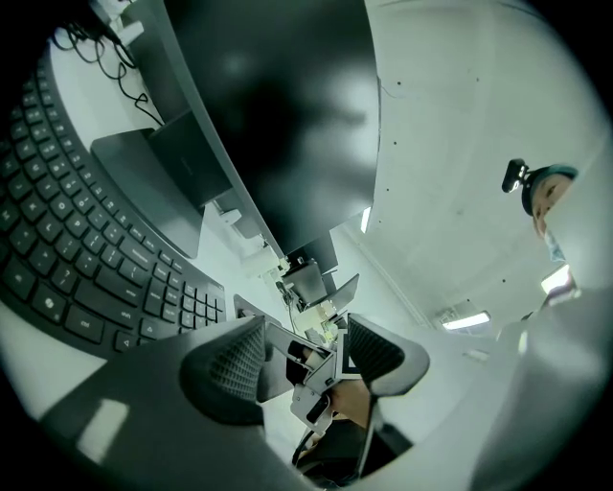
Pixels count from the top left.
(1) Depth-wise, how much farther is point <384, 135> than point <304, 231>?
Solution: 187.2cm
(2) Of point <414, 300> and point <325, 210>, which has the smaller depth?
Solution: point <325, 210>
(3) Taking depth into account, what's the distance between point <304, 231> and point <291, 254>?
Solution: 68.4cm
(4) Depth of point <291, 254> from the viewer?
Solution: 101.0cm
(5) How far back from the lens is point <186, 169>?
Solution: 19.7cm
(6) Along the viewing direction, how far away is point <239, 282>?
Solution: 33.4cm
(7) How far would I have to move to get from point <384, 135> to point <239, 282> in a straight line?
Solution: 336.9cm
